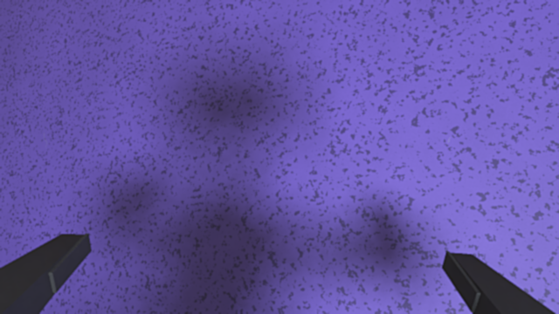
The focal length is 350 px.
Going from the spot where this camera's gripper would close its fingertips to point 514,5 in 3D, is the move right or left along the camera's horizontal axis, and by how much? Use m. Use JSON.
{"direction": "right", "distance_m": 0.125}

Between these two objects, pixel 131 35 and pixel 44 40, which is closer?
pixel 131 35

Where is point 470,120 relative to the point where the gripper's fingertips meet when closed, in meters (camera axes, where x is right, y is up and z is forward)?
(0.100, 0.046, 0.071)

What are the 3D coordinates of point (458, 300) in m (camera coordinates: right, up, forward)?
(0.083, -0.066, 0.159)

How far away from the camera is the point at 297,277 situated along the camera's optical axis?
188mm

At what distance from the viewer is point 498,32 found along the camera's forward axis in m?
0.179

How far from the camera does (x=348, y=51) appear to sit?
0.206m

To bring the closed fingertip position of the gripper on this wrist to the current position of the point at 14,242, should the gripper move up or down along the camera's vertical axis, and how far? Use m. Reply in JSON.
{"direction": "down", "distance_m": 0.039}

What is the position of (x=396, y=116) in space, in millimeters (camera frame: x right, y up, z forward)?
(63, 22, 188)

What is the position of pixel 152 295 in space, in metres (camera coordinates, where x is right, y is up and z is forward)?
(-0.080, -0.087, 0.217)

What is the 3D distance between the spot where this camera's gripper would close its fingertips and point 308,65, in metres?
0.140

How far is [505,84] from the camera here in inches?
6.78

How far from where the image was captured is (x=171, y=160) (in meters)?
0.234

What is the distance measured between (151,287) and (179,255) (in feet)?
0.090

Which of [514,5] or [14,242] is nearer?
[514,5]

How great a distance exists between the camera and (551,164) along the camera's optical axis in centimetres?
15.8

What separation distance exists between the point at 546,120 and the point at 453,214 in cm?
6.1

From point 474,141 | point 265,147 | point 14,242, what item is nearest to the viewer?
point 474,141

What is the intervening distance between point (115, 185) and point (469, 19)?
0.807 feet

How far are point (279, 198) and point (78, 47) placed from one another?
0.750ft

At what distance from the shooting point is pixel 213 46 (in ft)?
0.797

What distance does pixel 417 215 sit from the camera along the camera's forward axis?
0.569ft

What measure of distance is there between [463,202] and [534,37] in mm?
91

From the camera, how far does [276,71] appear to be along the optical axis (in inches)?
8.68

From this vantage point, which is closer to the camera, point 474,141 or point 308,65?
point 474,141

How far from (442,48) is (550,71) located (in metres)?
0.050

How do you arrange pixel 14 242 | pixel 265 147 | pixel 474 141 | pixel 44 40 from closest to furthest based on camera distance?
1. pixel 474 141
2. pixel 265 147
3. pixel 14 242
4. pixel 44 40
